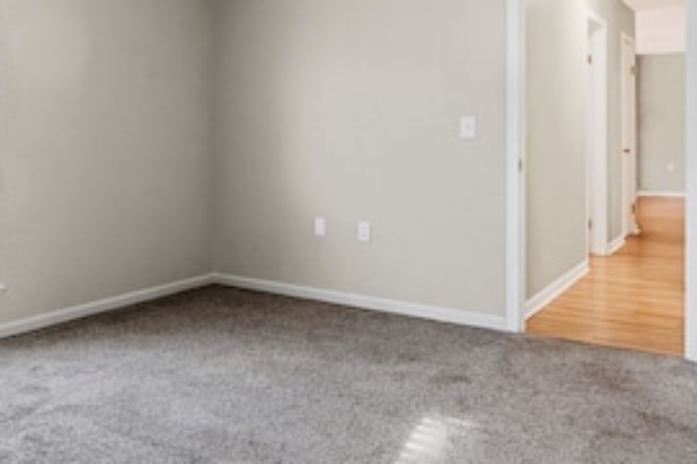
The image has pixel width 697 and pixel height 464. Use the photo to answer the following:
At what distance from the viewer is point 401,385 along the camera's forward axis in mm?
3497

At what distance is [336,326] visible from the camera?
4.45m

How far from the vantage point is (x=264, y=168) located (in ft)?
17.1

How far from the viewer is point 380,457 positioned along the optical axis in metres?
2.73

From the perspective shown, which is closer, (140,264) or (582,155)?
(140,264)

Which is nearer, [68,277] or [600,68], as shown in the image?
[68,277]

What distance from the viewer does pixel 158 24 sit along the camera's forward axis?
185 inches

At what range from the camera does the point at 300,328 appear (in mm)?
4344

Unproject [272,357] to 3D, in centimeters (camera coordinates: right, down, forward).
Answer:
(-42, 63, 378)

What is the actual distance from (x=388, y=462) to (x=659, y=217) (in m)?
8.33

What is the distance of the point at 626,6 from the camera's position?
8.42 meters

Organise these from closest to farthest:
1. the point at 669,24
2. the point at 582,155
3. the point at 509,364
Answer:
the point at 509,364
the point at 582,155
the point at 669,24

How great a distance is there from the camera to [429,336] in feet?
14.2

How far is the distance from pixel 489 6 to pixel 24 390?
3279 millimetres

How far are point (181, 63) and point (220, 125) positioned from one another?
1.95 ft

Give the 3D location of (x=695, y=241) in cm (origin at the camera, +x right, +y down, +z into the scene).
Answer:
(155, 1, 397)

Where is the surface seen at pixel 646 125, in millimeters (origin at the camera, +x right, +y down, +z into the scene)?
(3936, -1576, 11324)

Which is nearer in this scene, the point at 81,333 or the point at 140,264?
the point at 81,333

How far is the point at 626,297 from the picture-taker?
223 inches

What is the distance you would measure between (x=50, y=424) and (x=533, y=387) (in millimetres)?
2105

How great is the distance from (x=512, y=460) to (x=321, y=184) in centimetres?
256

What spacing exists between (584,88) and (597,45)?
0.85 m

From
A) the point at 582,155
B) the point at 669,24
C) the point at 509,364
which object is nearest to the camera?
the point at 509,364
